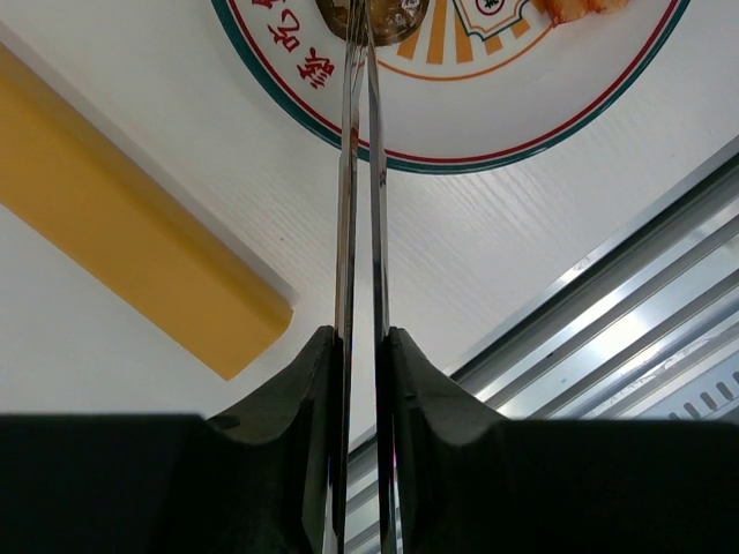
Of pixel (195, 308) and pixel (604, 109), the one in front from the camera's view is pixel (604, 109).
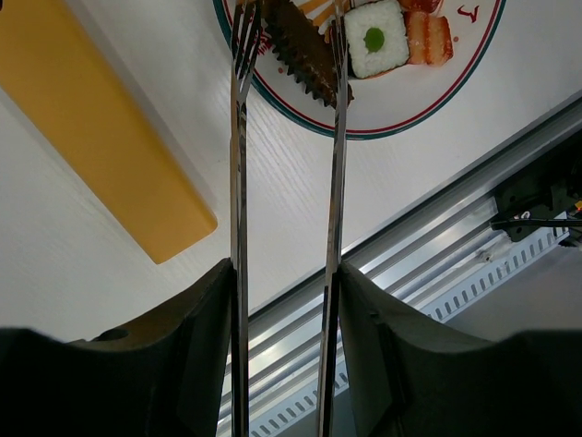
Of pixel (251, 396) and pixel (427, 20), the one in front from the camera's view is pixel (427, 20).
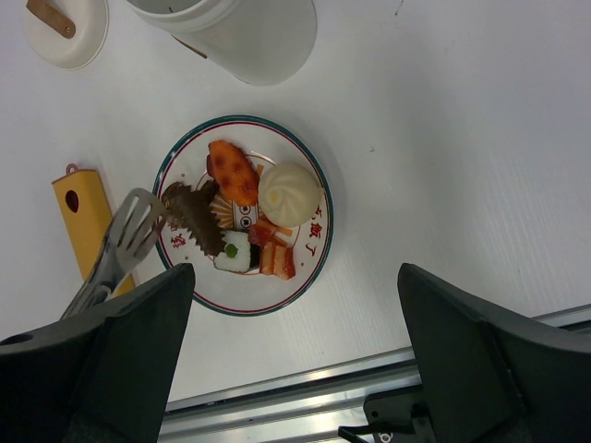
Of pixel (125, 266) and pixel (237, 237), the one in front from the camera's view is pixel (125, 266).
